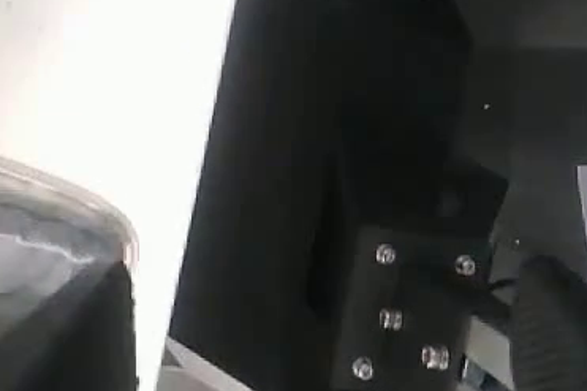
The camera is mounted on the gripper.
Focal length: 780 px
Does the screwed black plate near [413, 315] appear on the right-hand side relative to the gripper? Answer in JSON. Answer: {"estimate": true}
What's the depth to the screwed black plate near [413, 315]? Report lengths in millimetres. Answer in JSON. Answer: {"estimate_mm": 328}
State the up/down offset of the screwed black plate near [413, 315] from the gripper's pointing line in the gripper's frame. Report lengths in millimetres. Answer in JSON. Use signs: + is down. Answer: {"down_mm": 126}
